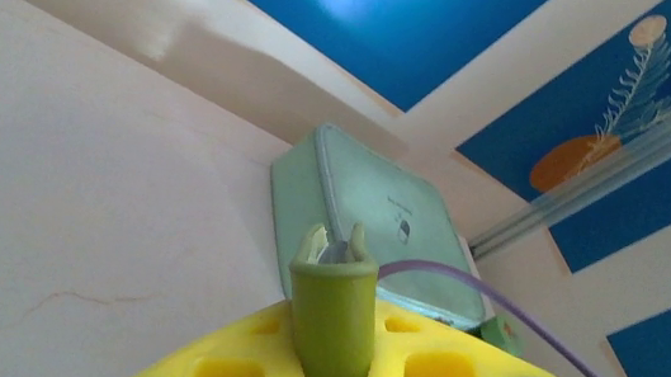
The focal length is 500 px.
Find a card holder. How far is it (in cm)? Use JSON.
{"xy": [331, 328], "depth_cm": 6.9}
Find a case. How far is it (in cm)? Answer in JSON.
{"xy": [367, 213], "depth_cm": 54.6}
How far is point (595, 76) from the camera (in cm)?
72.6
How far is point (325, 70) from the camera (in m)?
0.642
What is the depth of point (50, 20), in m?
0.496
